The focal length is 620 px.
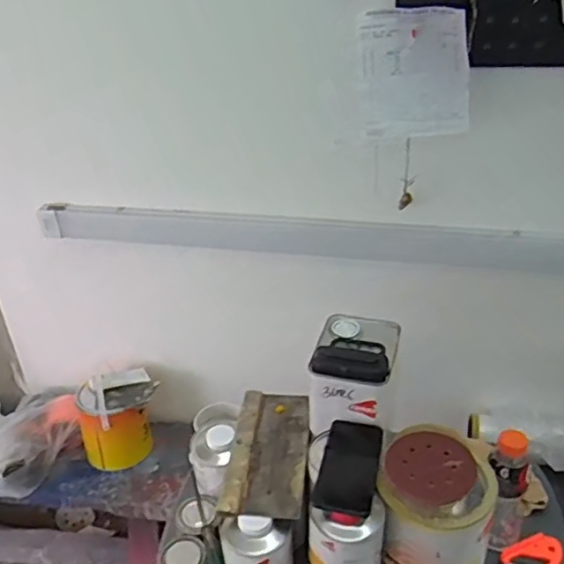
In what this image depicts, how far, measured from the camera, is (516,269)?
1.206m

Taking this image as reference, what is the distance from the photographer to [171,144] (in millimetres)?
1436

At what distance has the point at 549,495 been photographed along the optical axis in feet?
3.477

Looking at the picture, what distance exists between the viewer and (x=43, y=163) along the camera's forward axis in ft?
4.861

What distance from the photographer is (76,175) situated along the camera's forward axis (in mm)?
1501

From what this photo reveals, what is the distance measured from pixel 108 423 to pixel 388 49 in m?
0.990

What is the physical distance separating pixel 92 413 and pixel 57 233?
1.377ft

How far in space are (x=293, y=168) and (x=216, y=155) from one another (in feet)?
0.665

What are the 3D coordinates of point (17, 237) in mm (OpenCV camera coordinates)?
(-656, -110, 1537)

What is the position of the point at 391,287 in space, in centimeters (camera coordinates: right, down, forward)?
(24.7, 1.3, 140.0)

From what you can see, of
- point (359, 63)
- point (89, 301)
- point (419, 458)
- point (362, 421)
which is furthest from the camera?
point (89, 301)

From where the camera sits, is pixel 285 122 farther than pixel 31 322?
No

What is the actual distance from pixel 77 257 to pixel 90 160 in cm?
24.9

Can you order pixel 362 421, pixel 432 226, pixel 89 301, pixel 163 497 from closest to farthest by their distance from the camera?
1. pixel 362 421
2. pixel 432 226
3. pixel 163 497
4. pixel 89 301

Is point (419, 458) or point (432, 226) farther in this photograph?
point (432, 226)

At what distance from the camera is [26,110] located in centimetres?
142.9

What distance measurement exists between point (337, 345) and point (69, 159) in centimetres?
86.6

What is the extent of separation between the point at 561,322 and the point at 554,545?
451 millimetres

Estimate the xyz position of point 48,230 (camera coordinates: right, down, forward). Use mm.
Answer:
(-528, -116, 1400)

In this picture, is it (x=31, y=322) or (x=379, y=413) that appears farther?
(x=31, y=322)

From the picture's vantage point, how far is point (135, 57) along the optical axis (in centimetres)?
136.9

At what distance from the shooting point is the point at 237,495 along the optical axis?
0.884 metres

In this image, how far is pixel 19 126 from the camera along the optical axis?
1.439 m
